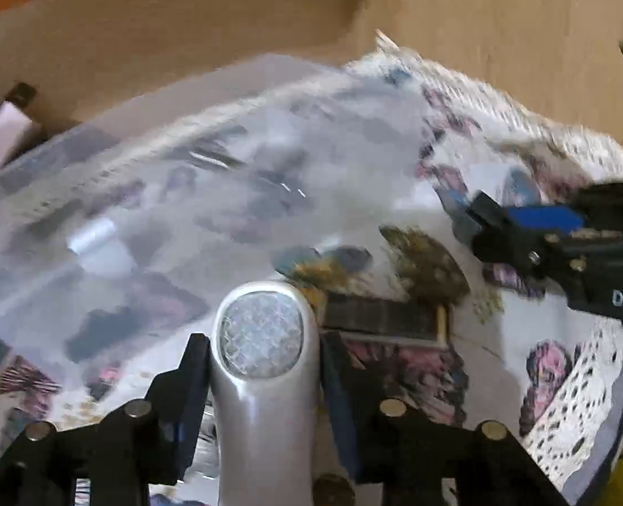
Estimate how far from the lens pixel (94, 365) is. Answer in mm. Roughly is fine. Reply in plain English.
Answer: Around 139 millimeters.
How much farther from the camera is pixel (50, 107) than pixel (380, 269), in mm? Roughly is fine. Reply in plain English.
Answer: It's 69 millimeters deeper.
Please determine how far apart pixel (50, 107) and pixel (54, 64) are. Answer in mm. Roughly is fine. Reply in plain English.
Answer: Best guess: 48 millimeters.
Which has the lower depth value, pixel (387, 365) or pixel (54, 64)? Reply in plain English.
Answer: Pixel (387, 365), it seems.
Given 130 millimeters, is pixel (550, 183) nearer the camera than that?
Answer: no
